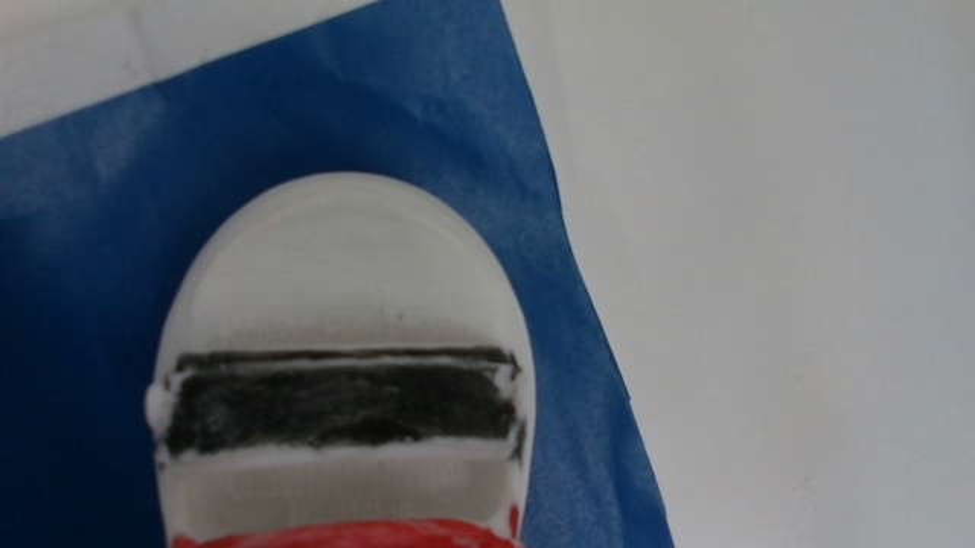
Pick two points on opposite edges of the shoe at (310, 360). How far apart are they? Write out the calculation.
True size ≈ 6.2 cm
Opposite edges: (157, 360), (532, 360)
Size in the image = 532 − 157 = 375 px
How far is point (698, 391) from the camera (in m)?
0.146
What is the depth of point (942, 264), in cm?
15.3
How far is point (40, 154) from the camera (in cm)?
11.3
